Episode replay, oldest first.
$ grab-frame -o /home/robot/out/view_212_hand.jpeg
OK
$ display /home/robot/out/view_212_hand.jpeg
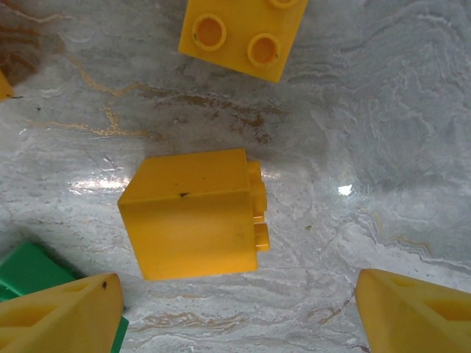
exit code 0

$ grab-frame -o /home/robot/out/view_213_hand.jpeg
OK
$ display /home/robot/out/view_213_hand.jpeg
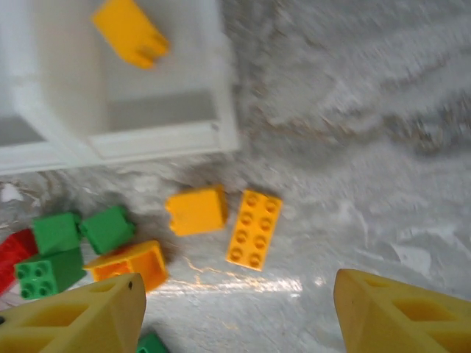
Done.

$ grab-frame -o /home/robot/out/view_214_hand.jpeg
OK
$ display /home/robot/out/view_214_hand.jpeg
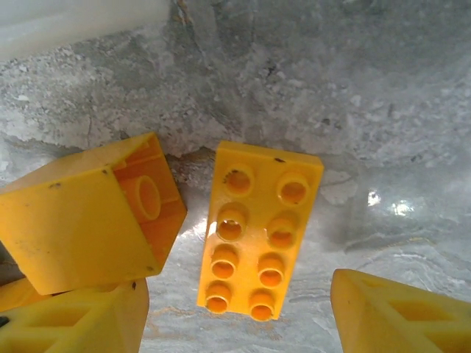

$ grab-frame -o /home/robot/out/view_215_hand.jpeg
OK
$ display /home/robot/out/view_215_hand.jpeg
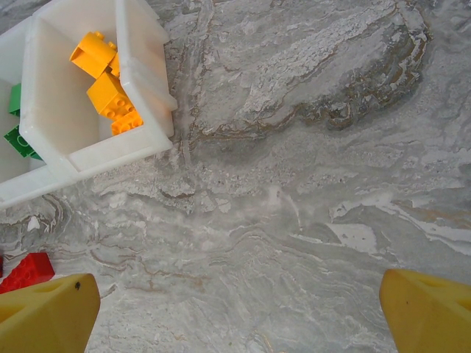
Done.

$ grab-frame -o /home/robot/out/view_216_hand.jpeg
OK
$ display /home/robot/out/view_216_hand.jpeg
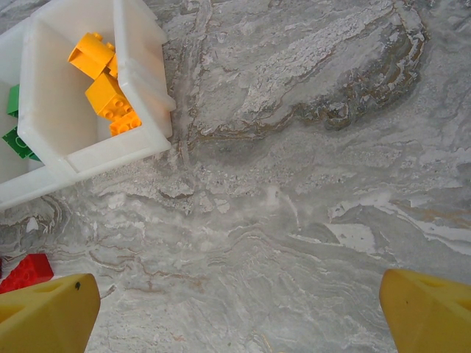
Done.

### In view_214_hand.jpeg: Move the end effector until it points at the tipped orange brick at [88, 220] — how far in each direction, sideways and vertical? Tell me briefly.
3.7 cm to the left and 3.2 cm up.

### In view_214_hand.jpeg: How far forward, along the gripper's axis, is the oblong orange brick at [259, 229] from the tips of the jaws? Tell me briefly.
Approx. 0.7 cm.

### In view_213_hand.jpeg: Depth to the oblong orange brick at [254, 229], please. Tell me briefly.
It's about 23.8 cm away.

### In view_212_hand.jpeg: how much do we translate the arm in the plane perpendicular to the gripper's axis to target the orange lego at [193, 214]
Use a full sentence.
The move is 1.3 cm to the left and 2.7 cm up.

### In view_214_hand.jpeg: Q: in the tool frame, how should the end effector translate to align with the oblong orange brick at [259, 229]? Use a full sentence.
0.6 cm to the right and 1.7 cm up should do it.

